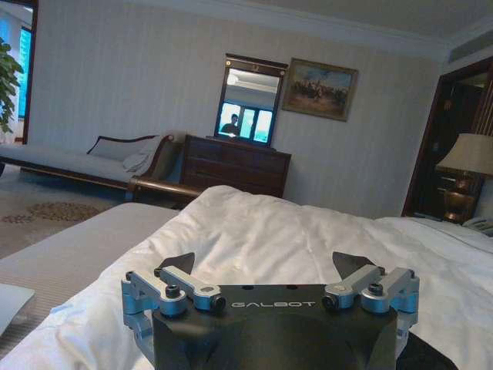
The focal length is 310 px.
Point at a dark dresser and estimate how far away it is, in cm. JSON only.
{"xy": [252, 169], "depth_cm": 332.4}
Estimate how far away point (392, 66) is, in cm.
356.6
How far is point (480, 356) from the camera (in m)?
0.590
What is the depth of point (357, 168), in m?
3.745
